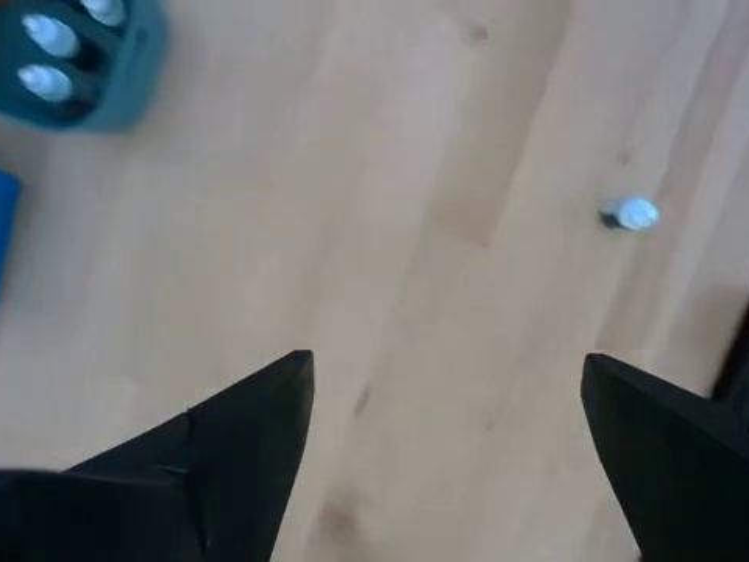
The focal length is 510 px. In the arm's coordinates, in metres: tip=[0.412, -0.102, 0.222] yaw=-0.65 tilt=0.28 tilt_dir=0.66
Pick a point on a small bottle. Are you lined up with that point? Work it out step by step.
Small bottle: at (49, 32)
Going straight down, the gripper lands at: (391, 290)
Offset right in the picture ≈ -0.181 m
Offset up in the picture ≈ 0.142 m
Picture right, in the arm's axes = (cos(yaw), sin(yaw)) = (cos(-0.65), sin(-0.65)) = (0.796, -0.605)
Picture up, in the arm's axes = (-sin(yaw), cos(yaw)) = (0.605, 0.796)
Move = offset right × picture right + offset up × picture up = -0.181 × (0.796, -0.605) + 0.142 × (0.605, 0.796) = (-0.058, 0.223) m
Target = tip + move = (0.412, -0.102) + (-0.058, 0.223) = (0.354, 0.121) m
Distance to move = √((-0.058)² + 0.223²) = 0.230 m
Lined up (within 0.02 m)? 0.230 ≥ 0.02, so no
